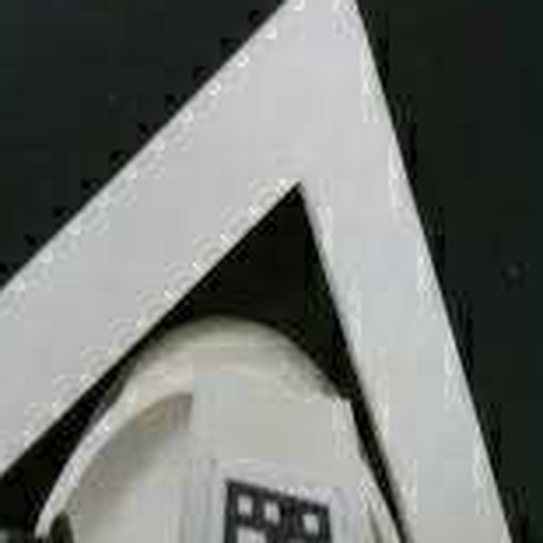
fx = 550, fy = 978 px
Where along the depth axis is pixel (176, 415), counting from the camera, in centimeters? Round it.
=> About 14 cm.
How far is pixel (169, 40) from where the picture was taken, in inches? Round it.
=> About 6 in.
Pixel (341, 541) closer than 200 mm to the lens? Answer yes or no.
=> Yes.
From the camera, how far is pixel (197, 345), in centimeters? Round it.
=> About 13 cm.
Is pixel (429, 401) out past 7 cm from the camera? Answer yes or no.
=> Yes.
